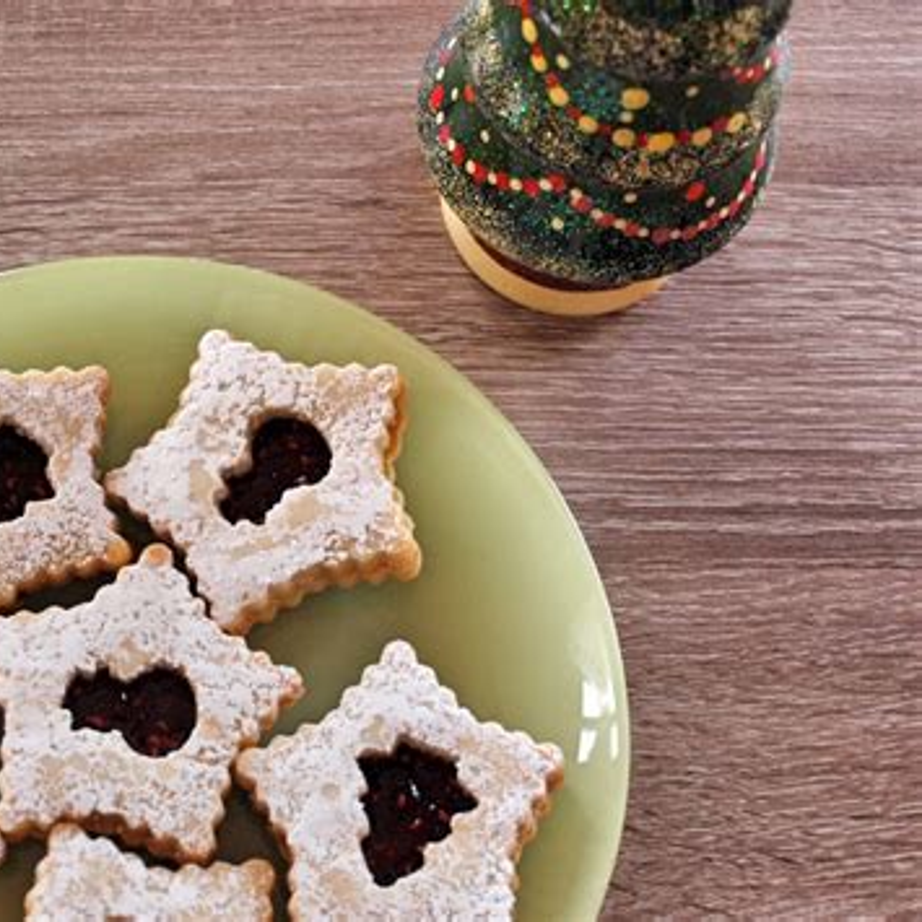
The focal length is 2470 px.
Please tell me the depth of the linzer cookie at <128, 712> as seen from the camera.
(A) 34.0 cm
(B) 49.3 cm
B
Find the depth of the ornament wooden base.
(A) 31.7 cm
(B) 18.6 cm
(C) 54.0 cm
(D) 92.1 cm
C
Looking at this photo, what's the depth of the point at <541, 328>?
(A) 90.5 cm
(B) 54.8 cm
B
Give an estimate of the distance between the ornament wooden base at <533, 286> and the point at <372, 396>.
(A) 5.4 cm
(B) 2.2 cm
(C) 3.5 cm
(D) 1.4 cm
A
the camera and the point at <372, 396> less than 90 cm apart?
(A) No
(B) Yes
B
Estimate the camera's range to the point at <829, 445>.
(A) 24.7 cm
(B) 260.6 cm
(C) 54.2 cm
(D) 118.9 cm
C
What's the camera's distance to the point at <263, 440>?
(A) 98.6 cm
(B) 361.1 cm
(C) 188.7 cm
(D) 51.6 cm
D
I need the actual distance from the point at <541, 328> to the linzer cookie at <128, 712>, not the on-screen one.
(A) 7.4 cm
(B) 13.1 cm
B
